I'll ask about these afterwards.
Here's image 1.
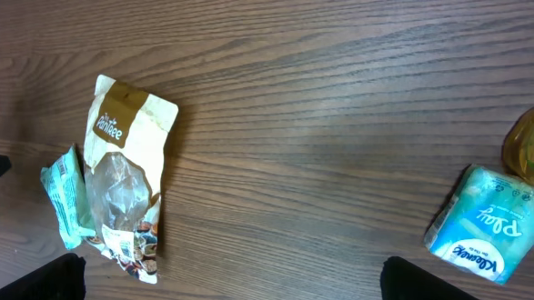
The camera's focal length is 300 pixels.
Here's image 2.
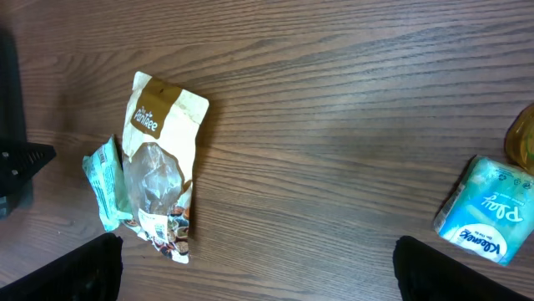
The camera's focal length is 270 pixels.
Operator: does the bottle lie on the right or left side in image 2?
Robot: right
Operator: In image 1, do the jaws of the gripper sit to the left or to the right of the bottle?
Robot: left
